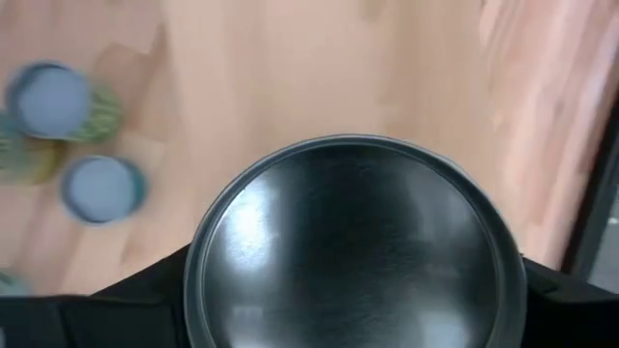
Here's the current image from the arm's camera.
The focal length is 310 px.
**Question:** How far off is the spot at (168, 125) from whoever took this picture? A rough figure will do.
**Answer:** Roughly 32 cm from the viewpoint.

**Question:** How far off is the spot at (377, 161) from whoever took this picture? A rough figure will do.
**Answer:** Roughly 7 cm from the viewpoint.

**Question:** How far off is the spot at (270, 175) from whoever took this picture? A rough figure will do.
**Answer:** Roughly 7 cm from the viewpoint.

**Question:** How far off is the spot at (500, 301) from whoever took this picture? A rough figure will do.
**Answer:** Roughly 7 cm from the viewpoint.

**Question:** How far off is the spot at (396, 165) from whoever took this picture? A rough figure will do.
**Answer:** Roughly 7 cm from the viewpoint.

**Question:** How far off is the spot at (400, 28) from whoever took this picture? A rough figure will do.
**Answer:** Roughly 20 cm from the viewpoint.

